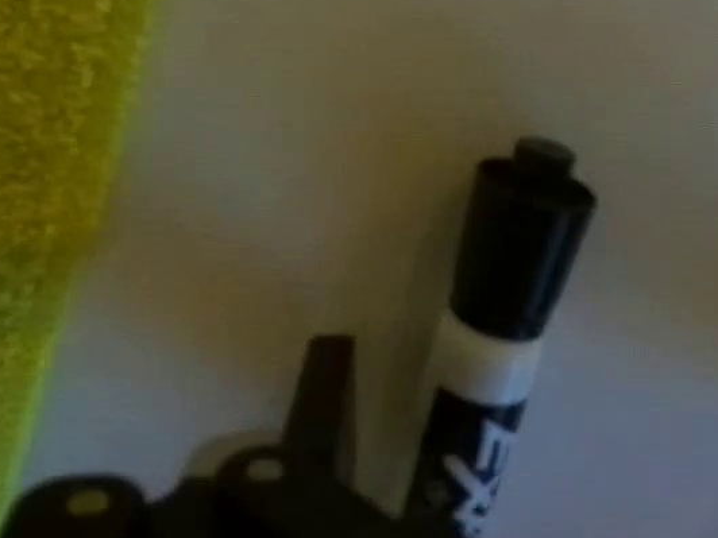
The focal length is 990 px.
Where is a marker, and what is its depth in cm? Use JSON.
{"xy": [532, 202], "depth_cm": 14.6}
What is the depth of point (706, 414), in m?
0.182
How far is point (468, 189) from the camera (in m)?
0.160
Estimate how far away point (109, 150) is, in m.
0.154
